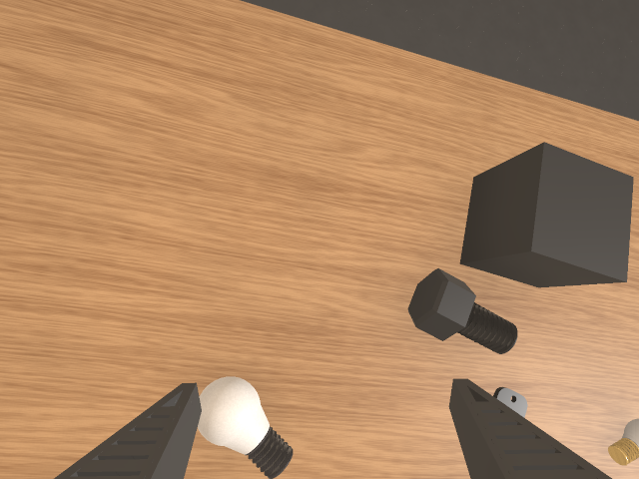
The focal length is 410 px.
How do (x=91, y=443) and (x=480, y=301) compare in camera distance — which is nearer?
(x=91, y=443)

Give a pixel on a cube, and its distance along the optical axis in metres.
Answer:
[550,220], 0.202 metres

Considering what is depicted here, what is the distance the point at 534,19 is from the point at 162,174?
5.513ft

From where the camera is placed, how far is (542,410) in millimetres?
250

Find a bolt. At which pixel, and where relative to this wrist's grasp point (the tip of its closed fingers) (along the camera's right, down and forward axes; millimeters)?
[453,308], offset (68, -17, 72)

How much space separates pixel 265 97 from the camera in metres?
0.236

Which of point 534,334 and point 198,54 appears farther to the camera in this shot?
point 534,334

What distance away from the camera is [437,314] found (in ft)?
0.686

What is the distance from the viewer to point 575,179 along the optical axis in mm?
210

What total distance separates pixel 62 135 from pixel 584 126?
0.336m

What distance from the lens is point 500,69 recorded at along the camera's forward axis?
137.8 centimetres

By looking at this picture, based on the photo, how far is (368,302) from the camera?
0.763 ft

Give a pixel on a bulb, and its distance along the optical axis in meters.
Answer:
[242,424], 0.178 meters

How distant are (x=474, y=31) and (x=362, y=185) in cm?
140.5

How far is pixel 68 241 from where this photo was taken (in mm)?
198

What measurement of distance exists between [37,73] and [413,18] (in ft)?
4.442

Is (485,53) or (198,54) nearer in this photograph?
(198,54)

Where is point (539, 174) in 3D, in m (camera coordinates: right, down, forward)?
(0.111, -0.033, 0.205)

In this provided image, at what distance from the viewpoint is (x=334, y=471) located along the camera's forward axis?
21.3 cm

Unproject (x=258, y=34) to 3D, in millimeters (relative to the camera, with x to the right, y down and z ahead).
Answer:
(-36, -121, 242)
